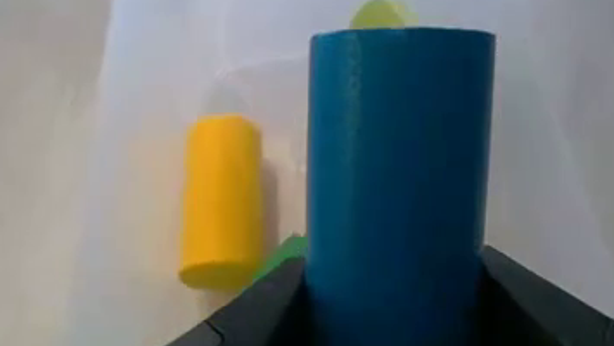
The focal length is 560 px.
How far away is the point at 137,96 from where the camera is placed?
266mm

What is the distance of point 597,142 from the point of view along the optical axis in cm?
22.6

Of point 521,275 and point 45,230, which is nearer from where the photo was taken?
point 521,275

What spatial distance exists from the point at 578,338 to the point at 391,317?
0.03 meters

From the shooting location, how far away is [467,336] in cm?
8.7

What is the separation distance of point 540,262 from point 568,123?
0.06m

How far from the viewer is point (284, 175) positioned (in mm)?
235

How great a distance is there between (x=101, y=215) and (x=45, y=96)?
0.255 ft

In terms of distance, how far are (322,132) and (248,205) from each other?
0.12 m

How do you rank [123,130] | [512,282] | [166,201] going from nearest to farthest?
[512,282] → [166,201] → [123,130]

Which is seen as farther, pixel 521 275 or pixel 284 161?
pixel 284 161

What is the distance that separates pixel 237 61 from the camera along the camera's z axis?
0.27m

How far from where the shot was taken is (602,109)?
9.17 inches

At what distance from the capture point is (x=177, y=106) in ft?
0.85

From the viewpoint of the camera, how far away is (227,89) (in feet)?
0.86

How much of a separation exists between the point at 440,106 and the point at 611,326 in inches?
1.44

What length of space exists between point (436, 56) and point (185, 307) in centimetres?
16.2

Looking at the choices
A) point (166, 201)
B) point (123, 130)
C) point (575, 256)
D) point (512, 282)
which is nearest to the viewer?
point (512, 282)

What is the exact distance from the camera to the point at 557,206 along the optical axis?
0.702 ft

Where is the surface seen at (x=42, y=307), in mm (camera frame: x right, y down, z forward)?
(-103, 52, 218)

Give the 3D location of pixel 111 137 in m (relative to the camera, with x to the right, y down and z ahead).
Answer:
(-0.089, -0.016, 0.255)

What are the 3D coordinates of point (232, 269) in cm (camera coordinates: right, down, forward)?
(-2.5, 3.3, 19.2)

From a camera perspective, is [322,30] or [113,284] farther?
[322,30]
